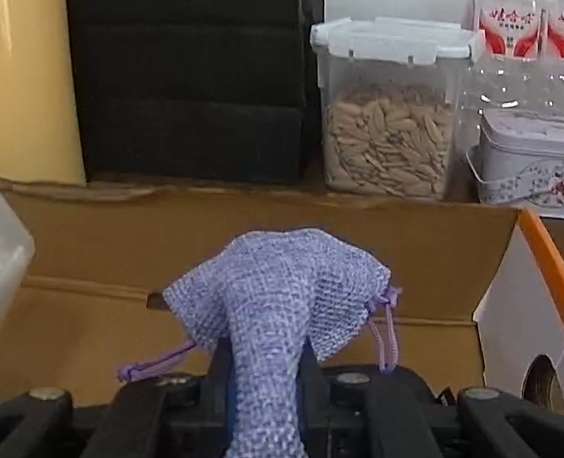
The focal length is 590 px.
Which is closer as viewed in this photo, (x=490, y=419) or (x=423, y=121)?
(x=490, y=419)

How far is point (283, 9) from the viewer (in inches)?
16.52

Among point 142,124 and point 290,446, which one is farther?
point 142,124

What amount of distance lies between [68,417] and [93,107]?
44.9cm

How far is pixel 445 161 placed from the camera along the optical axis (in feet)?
1.39

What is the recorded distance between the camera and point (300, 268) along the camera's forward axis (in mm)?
145

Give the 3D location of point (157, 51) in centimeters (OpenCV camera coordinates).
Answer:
(-10.0, -14.3, 45.9)

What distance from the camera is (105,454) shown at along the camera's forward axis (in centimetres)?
7.1

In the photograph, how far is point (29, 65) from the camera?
1.228 ft

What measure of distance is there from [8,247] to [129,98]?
30.4cm

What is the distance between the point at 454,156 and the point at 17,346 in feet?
1.08

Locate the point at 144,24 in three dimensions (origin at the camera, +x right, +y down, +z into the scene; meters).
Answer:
(-0.112, -0.166, 0.455)

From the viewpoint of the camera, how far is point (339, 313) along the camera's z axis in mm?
146

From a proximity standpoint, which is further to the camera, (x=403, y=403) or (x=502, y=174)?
(x=502, y=174)

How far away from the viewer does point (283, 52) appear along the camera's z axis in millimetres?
434

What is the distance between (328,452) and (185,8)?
1.362 feet

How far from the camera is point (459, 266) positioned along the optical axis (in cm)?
28.7

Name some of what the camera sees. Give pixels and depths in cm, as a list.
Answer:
- purple woven drawstring pouch [281,314]: 12.6 cm
